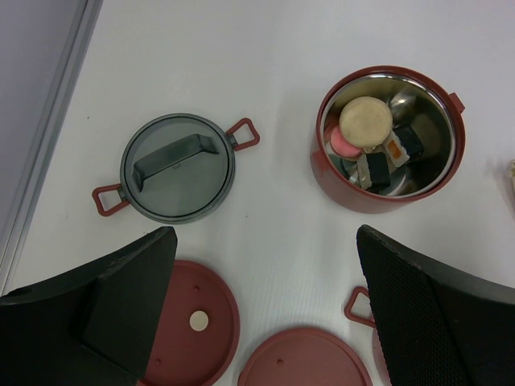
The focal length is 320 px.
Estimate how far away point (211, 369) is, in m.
0.339
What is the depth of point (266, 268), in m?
0.370
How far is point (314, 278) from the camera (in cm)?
36.5
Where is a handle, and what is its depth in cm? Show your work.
Pixel: (245, 121)
Edges: (230, 141), (254, 128)
Span in pixels = √((254 - 230)² + (141 - 128)²) = 27 px
Real span ≈ 3.5 cm
Distance = focal length × real span / span in pixels = 320 × 3.5 / 27 = 41.5 cm
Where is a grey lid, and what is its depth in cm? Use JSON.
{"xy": [178, 161], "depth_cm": 35.5}
